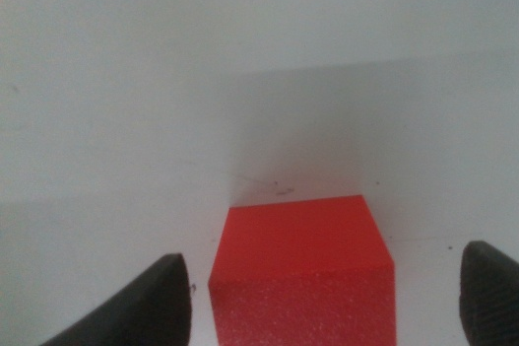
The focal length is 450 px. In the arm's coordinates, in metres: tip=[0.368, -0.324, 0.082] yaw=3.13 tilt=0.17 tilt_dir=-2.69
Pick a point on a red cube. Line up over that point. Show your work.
Red cube: pixel (302, 277)
Spot straight below the gripper: (328, 281)
Error right in the image ≈ -0.007 m
Error up in the image ≈ 0.002 m
Image right, in the arm's axes = (cos(yaw), sin(yaw)) = (cos(3.13), sin(3.13)) = (-1.000, 0.012)
Image up, in the arm's axes = (-sin(yaw), cos(yaw)) = (-0.012, -1.000)
Move = error right × image right + error up × image up = -0.007 × (-1.000, 0.012) + 0.002 × (-0.012, -1.000) = (0.007, -0.002) m
Target = tip + move = (0.368, -0.324) + (0.007, -0.002) = (0.375, -0.326) m
Length of the move = √(0.007² + (-0.002)²) = 0.007 m
Lined up before the move (within 0.02 m)? 0.007 < 0.02, so yes
